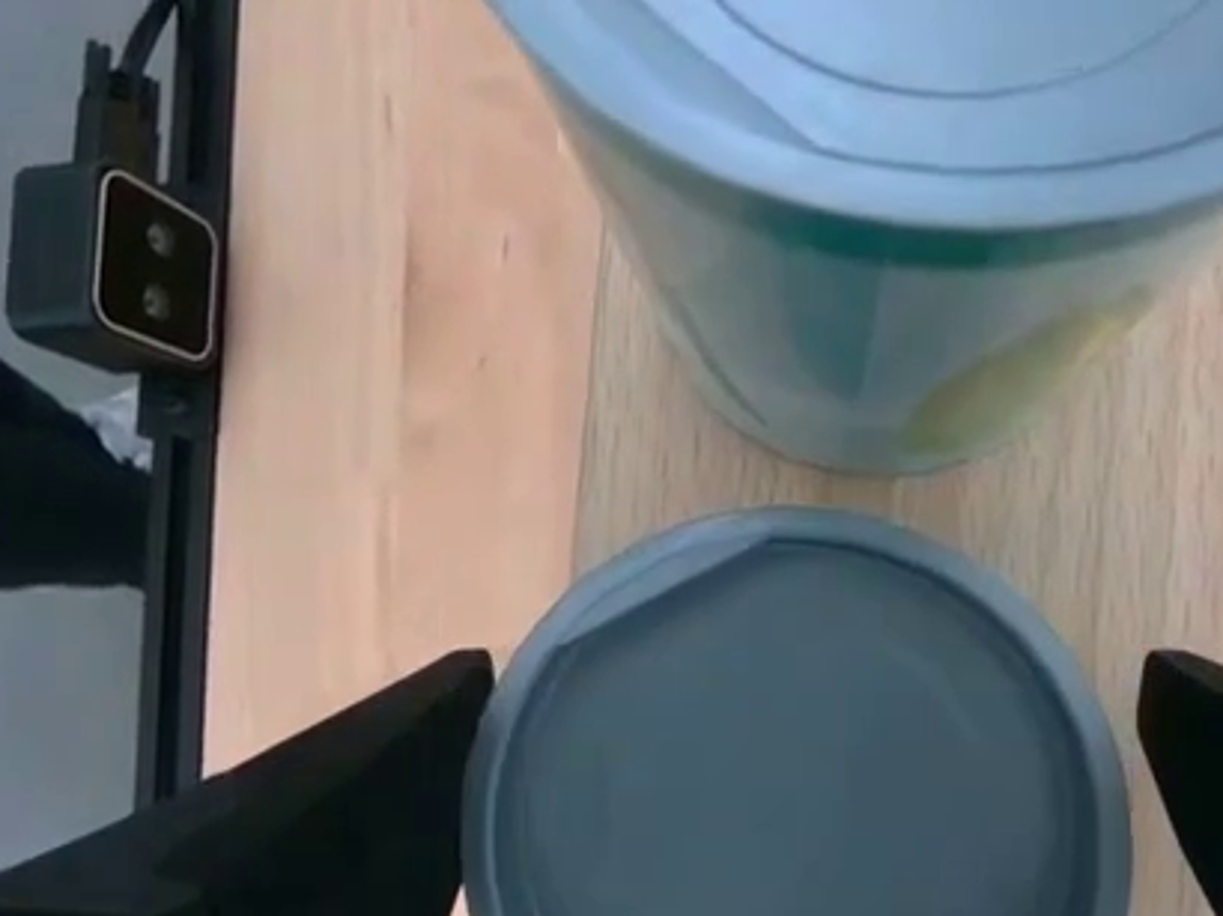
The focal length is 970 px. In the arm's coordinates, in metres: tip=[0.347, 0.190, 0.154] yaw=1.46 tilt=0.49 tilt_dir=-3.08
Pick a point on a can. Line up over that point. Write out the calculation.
Can: pixel (794, 783)
Where the gripper would land: (833, 684)
Error right in the image ≈ -0.004 m
Error up in the image ≈ -0.010 m
Image right, in the arm's axes = (cos(yaw), sin(yaw)) = (cos(1.46), sin(1.46)) = (0.111, 0.994)
Image up, in the arm's axes = (-sin(yaw), cos(yaw)) = (-0.994, 0.111)
Move = error right × image right + error up × image up = -0.004 × (0.111, 0.994) + (-0.010) × (-0.994, 0.111) = (0.009, -0.005) m
Goal = tip + move = (0.347, 0.190) + (0.009, -0.005) = (0.356, 0.185) m
Distance to move = √(0.009² + (-0.005)²) = 0.010 m
Already lined up (within 0.02 m)? 0.010 < 0.02, so yes
